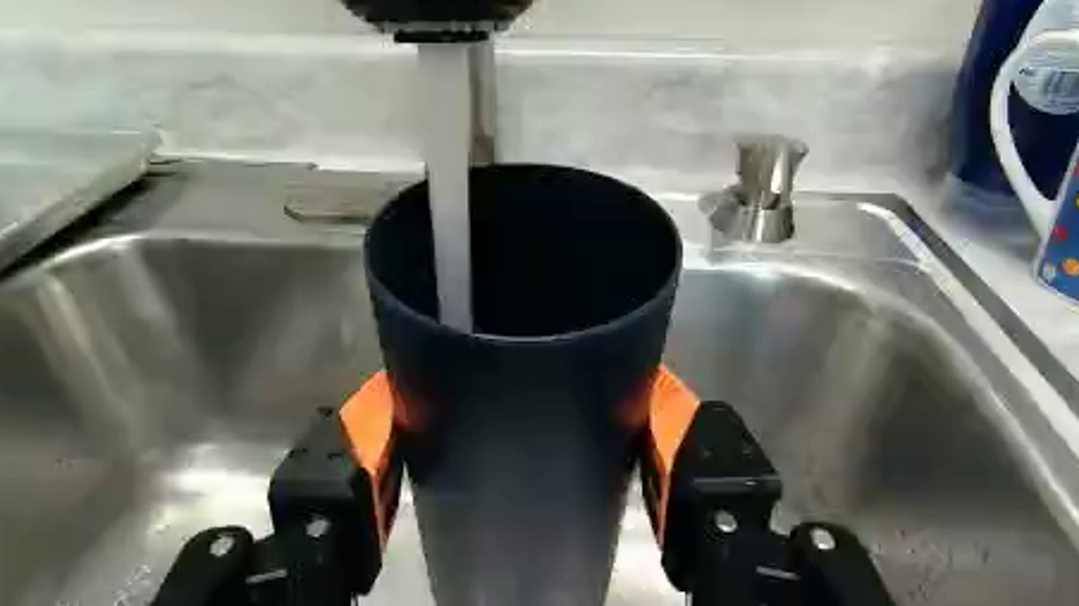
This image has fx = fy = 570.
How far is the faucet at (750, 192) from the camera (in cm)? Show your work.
True span: about 6.6 cm
Endpoints: (743, 240), (759, 134)
Span in the image = sqrt((759 - 743)^2 + (240 - 134)^2) = 107 px
Distance from the camera = focal length * true span / span in the image = 570 * 6.6 / 107 = 35.2 cm
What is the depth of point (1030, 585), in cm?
22.5
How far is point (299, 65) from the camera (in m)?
0.441
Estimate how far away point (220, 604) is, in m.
0.111
